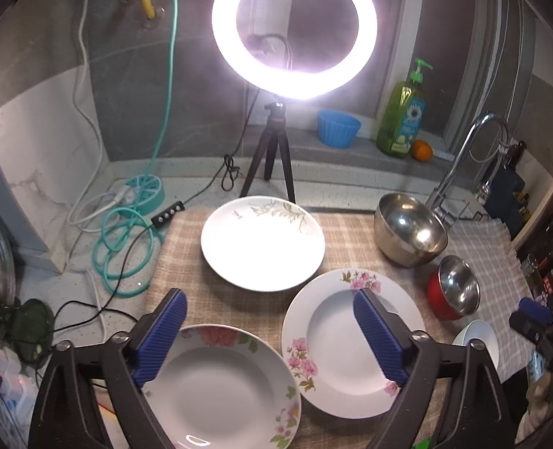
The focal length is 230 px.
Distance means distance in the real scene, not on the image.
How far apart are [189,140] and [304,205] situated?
295mm

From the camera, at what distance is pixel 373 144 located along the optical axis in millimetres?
576

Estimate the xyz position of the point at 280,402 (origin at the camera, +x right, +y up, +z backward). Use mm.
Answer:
(5, -185, -182)

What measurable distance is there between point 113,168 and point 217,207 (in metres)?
0.32

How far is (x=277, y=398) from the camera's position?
186mm

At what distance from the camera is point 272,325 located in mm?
264

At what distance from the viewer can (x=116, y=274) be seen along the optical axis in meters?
0.31

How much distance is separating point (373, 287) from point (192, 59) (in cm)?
50.8

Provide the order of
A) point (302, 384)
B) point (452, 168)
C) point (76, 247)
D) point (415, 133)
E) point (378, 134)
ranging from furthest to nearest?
point (378, 134) > point (415, 133) > point (452, 168) > point (76, 247) > point (302, 384)

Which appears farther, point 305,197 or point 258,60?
point 305,197

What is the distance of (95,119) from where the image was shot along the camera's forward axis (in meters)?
0.36

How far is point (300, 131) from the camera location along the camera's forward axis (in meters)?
0.56

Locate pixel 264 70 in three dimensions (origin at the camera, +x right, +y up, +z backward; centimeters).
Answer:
(-1.6, 22.7, -27.8)

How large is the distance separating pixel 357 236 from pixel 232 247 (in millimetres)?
218

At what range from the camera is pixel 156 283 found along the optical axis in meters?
0.27

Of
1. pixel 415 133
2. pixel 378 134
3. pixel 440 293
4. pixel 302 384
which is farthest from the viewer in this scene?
pixel 378 134

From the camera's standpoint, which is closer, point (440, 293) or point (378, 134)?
point (440, 293)

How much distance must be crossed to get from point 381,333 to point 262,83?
1.120 ft

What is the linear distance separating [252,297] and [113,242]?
0.29 m

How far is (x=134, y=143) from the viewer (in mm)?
436

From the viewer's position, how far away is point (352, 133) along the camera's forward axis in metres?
0.48

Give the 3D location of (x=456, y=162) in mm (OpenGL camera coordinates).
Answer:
(383, 133, -355)

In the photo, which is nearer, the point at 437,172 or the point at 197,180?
the point at 197,180
